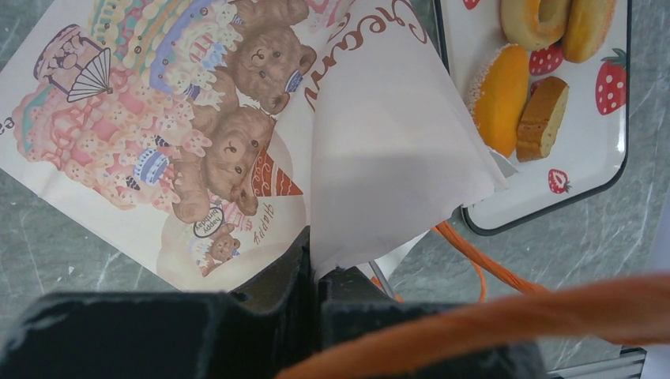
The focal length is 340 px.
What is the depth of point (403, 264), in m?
0.413
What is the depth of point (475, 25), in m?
0.364
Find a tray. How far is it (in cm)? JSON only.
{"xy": [580, 170], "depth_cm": 45.6}
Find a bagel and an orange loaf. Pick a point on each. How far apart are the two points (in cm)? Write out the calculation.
Bagel: pixel (533, 19), depth ≈ 34.1 cm
Orange loaf: pixel (498, 91), depth ≈ 33.4 cm
Offset in the image plane ≈ 8.5 cm
Depth offset = 34.1 − 33.4 = 0.7 cm
Total distance = √(offset in the image plane² + depth offset²) = √(8.5² + 0.7²) = 8.5 cm
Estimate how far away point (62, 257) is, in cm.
30.4
